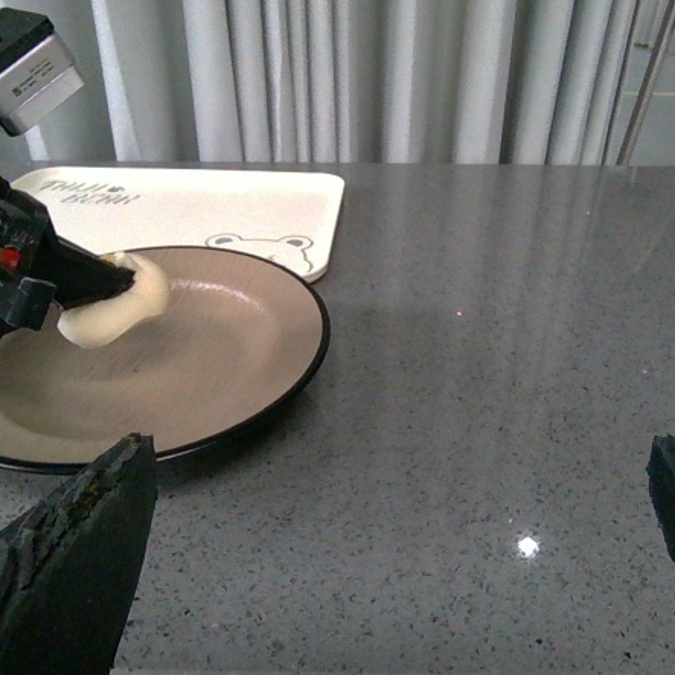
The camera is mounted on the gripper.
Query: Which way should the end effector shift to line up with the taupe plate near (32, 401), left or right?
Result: left
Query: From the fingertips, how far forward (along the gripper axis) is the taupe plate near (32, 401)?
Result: 18.7 cm
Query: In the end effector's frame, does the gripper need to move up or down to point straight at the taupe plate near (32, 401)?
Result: down
